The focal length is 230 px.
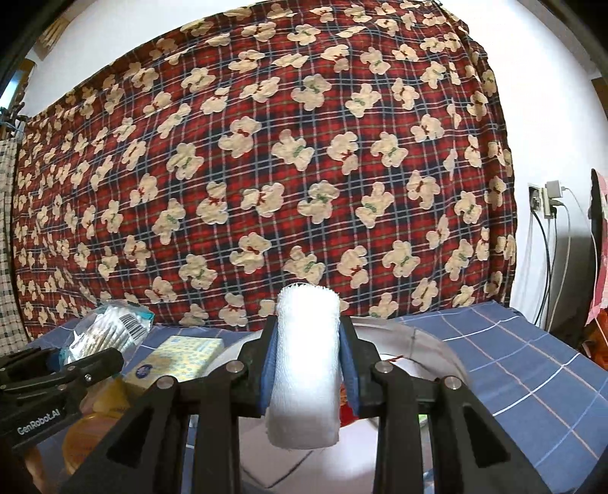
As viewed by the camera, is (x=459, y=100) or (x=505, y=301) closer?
(x=459, y=100)

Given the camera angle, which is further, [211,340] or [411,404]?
[211,340]

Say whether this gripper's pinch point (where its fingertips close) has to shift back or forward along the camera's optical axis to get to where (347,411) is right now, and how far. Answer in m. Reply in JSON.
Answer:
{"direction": "forward", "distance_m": 0.026}

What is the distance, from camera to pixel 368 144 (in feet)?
1.253

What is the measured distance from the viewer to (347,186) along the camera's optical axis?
15.66 inches

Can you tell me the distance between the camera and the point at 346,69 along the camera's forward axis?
0.336 m

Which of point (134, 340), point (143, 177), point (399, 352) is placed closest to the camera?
point (134, 340)

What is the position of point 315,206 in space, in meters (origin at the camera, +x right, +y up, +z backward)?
(0.015, 0.096, -0.397)

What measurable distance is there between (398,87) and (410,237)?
323mm

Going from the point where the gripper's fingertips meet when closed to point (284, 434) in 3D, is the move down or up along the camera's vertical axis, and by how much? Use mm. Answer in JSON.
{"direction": "down", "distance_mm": 34}

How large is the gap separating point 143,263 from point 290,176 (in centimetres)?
33.8

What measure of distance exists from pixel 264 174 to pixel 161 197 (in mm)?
200

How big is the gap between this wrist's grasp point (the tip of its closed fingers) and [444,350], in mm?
195

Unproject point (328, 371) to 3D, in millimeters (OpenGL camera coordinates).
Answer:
(9, -46, -90)

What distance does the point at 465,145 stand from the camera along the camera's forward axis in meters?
0.386

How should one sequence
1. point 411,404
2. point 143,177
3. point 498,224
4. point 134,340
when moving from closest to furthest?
point 411,404, point 134,340, point 143,177, point 498,224

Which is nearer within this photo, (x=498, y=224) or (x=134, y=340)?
(x=134, y=340)

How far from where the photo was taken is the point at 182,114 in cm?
34.6

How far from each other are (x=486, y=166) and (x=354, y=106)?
1.096 feet

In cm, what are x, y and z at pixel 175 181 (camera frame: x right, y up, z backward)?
(-23.9, 14.7, -35.9)

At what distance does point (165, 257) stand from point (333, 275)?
0.327 meters

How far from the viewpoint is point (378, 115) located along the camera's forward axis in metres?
0.371

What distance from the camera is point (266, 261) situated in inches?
16.22

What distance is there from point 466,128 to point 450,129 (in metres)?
0.075

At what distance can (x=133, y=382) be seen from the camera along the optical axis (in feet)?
0.597

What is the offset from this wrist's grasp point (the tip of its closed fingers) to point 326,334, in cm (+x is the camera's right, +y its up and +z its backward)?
(0.8, 0.5, 3.1)

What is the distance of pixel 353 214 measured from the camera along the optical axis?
1.351 ft
